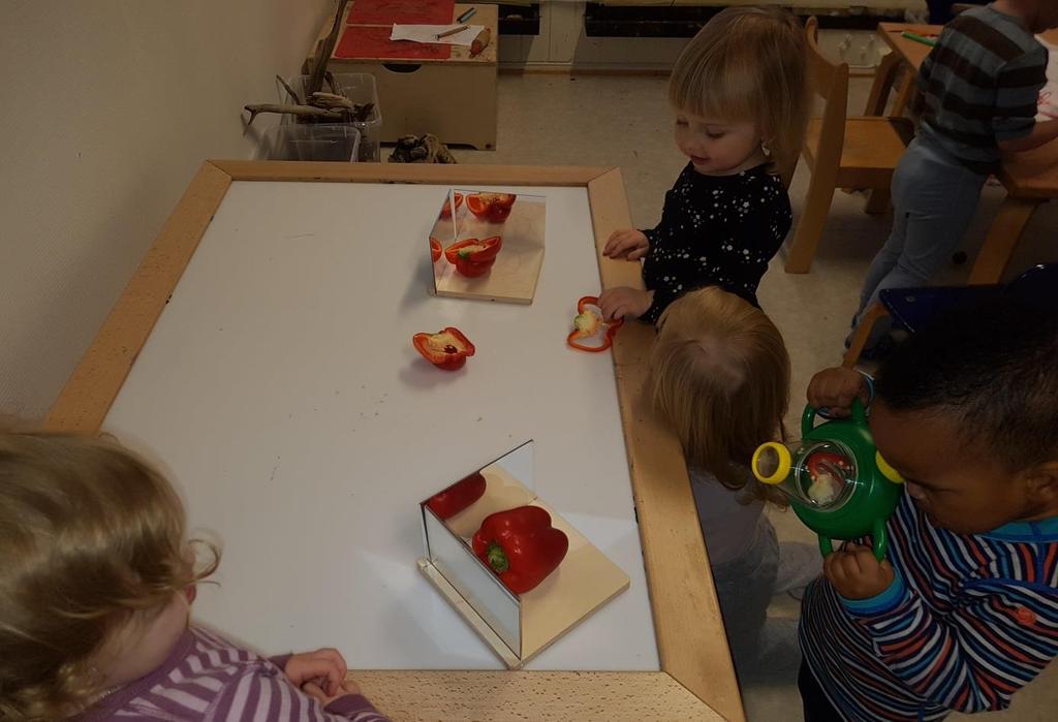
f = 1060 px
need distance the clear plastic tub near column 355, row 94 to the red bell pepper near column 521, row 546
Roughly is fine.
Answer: 1.7 m
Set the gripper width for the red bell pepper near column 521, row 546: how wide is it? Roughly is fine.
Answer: 0.1 m
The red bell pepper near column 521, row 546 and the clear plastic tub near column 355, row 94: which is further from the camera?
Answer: The clear plastic tub
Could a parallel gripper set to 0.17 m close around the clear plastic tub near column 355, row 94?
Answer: No
